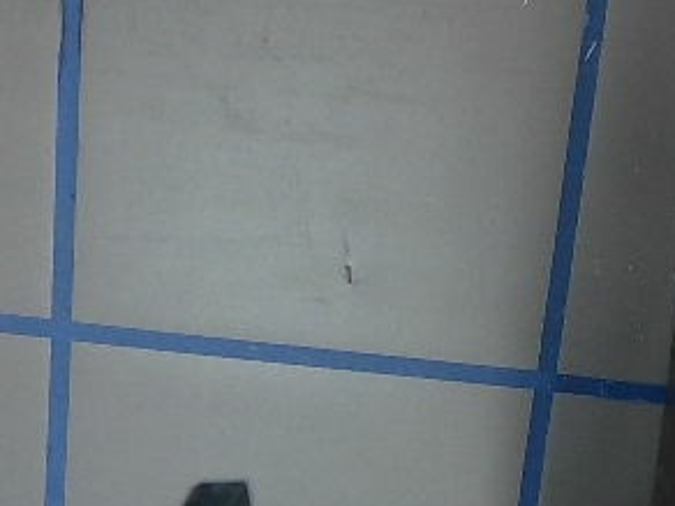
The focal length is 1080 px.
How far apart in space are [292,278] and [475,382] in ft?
0.337

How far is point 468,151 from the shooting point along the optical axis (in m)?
0.506

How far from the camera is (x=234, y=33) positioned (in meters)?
0.508

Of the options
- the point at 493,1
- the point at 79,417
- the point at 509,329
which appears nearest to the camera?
the point at 493,1

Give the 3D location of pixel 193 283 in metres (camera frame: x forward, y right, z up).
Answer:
(0.538, -0.068, -0.014)

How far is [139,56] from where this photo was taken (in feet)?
1.693

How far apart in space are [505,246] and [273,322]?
0.119m

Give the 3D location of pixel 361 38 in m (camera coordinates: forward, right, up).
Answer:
(0.500, 0.011, 0.099)

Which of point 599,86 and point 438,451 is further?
point 438,451

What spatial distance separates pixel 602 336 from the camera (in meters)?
0.517

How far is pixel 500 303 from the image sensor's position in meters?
0.520

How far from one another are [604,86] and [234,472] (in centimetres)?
26.5

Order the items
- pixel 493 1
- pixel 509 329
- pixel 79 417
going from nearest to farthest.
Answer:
pixel 493 1, pixel 509 329, pixel 79 417

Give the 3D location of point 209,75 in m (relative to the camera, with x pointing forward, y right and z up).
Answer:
(0.514, -0.059, 0.083)

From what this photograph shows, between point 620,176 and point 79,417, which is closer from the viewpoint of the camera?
point 620,176

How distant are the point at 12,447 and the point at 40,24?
21.0 centimetres

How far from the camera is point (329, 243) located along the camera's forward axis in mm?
525

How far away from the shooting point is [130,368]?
1.813ft

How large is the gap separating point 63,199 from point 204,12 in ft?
0.370

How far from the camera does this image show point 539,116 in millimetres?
497

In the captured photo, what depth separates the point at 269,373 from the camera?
1.784 ft

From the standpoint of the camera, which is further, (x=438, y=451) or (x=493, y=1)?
(x=438, y=451)

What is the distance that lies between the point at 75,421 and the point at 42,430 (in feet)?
0.056
